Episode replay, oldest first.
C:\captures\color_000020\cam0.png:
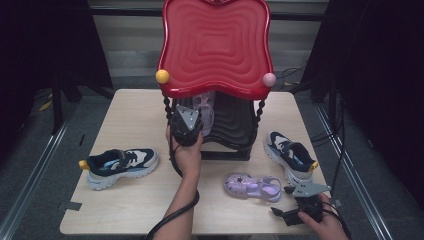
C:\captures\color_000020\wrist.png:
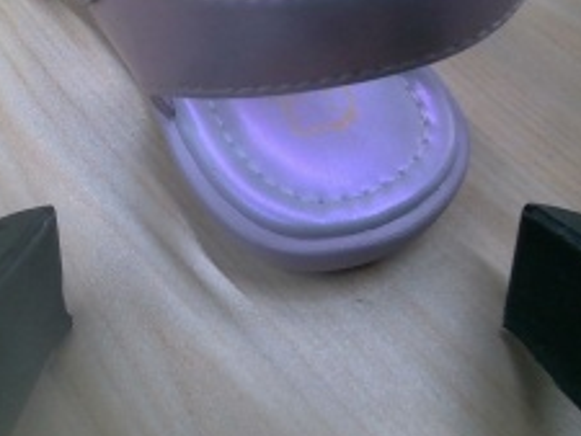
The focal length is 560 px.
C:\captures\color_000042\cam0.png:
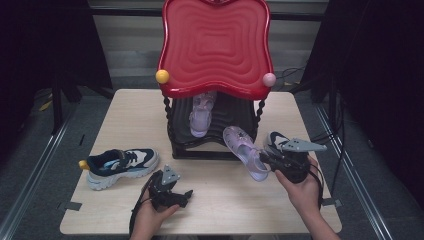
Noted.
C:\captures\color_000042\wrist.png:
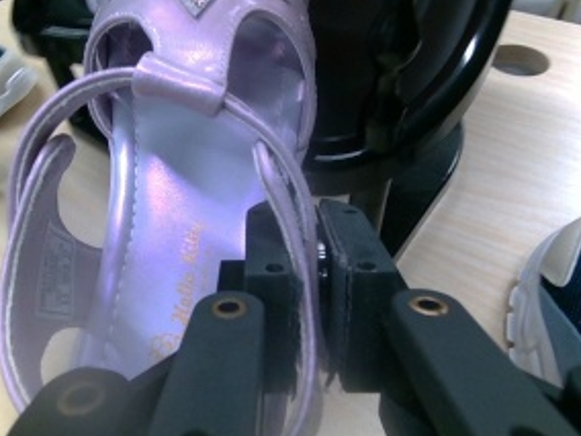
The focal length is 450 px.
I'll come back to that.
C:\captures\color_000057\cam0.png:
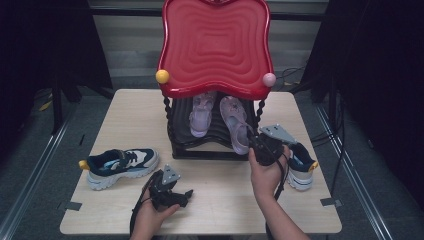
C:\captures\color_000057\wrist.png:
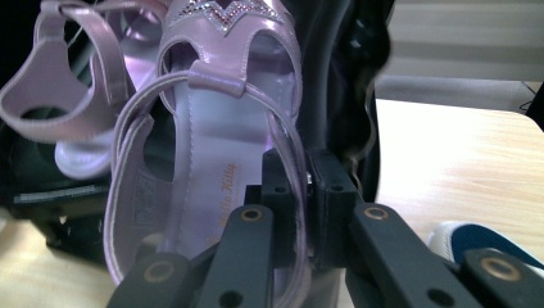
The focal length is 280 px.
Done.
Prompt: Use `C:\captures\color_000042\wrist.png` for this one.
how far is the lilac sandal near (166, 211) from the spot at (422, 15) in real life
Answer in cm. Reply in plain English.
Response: Close to 13.5 cm.

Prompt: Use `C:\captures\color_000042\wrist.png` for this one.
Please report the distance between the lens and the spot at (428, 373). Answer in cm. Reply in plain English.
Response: 6.1 cm.

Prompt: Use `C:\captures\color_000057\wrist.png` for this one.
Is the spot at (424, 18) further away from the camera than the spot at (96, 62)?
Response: Yes.

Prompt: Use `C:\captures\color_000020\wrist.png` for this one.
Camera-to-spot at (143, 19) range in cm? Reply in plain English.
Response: Approximately 7.2 cm.

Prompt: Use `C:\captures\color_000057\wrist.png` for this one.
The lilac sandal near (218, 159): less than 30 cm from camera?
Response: Yes.

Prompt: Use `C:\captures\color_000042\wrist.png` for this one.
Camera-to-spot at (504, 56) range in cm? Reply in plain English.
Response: Looks like 38.1 cm.

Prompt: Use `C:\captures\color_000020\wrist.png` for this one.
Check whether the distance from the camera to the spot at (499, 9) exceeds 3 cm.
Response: Yes.

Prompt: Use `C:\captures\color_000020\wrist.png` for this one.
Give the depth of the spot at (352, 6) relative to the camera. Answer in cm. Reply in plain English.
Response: About 6.4 cm.

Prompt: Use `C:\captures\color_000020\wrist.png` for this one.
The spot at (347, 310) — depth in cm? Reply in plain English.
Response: 10.5 cm or so.

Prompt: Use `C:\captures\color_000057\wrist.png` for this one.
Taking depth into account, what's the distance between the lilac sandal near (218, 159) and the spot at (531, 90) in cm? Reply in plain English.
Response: Estimated: 169.3 cm.

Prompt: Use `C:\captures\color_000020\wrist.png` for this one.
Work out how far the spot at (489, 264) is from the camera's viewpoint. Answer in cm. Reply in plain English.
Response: I'd say 11.1 cm.

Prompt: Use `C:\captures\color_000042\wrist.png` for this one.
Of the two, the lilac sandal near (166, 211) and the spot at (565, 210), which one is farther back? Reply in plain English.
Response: the spot at (565, 210)

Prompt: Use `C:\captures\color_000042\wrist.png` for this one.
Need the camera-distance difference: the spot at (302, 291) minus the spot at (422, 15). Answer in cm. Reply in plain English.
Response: Approximately -9.9 cm.

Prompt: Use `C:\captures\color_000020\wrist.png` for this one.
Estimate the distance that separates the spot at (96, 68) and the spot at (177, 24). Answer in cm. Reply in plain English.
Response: About 6.7 cm.

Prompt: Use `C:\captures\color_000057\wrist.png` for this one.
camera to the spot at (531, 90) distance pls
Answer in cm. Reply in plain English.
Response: Its depth is about 127.1 cm.

